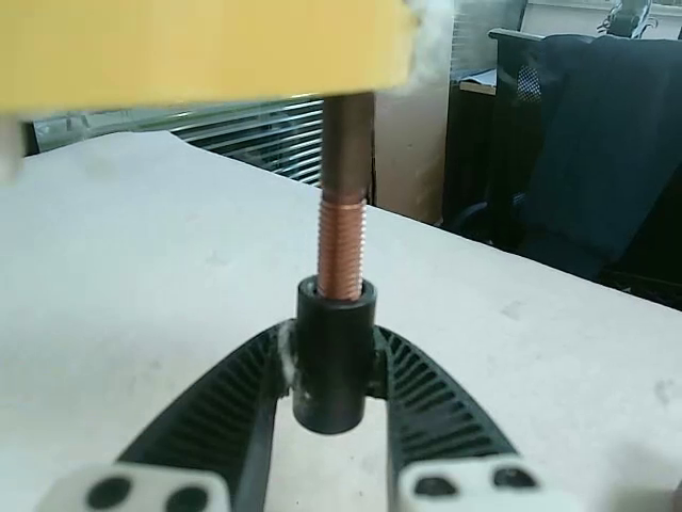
| the black sleeve @ (333, 353) depth | 11cm |
| more remote of pixel (401, 201) and pixel (617, 417) | pixel (401, 201) |
| more distant of pixel (647, 169) / pixel (418, 414) | pixel (647, 169) |
| depth reading for pixel (638, 41) | 43cm |
| pixel (247, 491) z distance from camera | 8cm |
| viewer distance to pixel (392, 379) | 11cm |
| the black sleeve @ (333, 353)–pixel (401, 201) distance | 136cm |
